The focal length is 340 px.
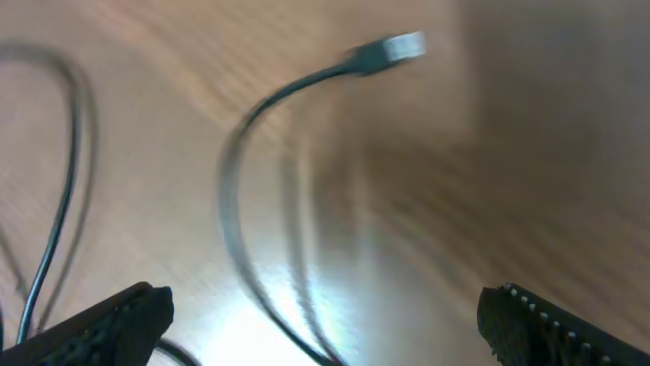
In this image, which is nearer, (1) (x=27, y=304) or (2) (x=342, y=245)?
(2) (x=342, y=245)

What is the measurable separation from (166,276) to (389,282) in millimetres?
126

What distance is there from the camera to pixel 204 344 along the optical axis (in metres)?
0.187

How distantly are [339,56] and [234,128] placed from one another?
0.240 feet

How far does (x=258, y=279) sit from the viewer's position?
18.7cm

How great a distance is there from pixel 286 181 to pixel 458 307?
11.1 cm

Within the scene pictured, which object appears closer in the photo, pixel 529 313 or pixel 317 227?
pixel 529 313

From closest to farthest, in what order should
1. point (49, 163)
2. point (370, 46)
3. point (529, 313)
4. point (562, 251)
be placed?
point (529, 313), point (562, 251), point (370, 46), point (49, 163)

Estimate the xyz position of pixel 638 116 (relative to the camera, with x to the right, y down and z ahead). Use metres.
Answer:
(0.158, -0.033, 0.168)

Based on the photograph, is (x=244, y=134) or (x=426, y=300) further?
(x=244, y=134)

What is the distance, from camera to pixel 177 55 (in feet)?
0.682

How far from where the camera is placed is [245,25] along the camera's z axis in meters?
0.204

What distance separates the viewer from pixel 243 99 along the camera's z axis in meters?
0.199

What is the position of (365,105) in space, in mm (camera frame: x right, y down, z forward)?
(22, -43, 189)

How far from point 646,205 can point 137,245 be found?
0.270m

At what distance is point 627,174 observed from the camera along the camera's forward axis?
0.166m

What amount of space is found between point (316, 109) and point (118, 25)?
0.463 feet

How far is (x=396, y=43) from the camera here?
190 mm

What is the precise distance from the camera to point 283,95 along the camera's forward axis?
196mm

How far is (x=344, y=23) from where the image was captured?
0.195 metres

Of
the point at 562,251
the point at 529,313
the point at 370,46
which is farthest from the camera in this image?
the point at 370,46

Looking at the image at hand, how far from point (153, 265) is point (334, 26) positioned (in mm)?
173

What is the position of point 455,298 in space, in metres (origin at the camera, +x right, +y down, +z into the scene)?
(0.066, 0.059, 0.172)
